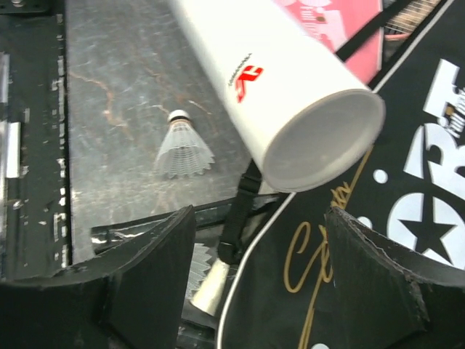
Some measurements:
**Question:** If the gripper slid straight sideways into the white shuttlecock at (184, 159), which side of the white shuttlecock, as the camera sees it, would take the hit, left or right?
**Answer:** Right.

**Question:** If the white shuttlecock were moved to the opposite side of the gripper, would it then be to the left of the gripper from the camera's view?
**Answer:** No.

